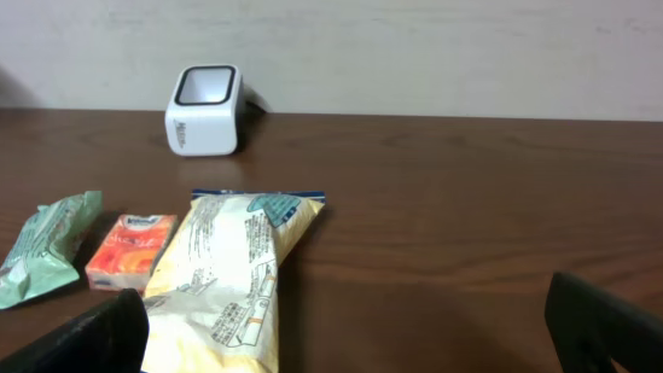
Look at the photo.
What's the z-distance of point (425, 227) from the camera (centimetres)? Leave out the unit.
37.8
What's the z-distance of point (160, 313) from the camera (centimetres)? Leave out the unit.
23.3
What's the z-distance of point (658, 22) from the camera (centimetres)? Leave out the unit.
49.5
What's the z-distance of point (307, 3) from the camera (centimetres)? Leave out the unit.
53.2
What's the z-distance of point (18, 129) from the camera (centimetres)? Leave out the unit.
60.3
What's the z-distance of point (409, 41) from the camera (centimetres)? Leave out the unit.
54.3
